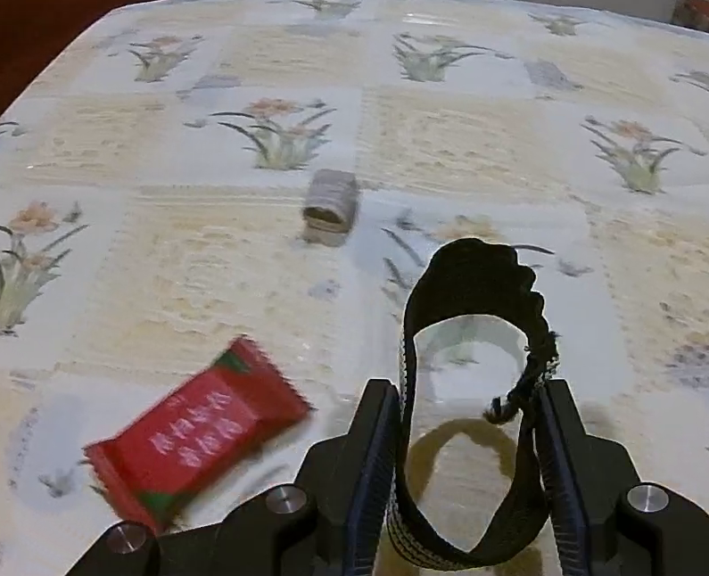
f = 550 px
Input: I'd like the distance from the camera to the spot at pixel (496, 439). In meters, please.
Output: 0.166
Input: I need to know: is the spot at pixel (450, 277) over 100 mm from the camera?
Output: Yes.
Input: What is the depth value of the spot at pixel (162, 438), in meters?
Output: 0.156
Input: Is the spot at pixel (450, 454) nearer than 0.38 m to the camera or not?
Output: Yes.
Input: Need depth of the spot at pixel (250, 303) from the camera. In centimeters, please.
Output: 20.5
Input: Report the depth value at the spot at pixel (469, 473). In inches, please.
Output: 6.2
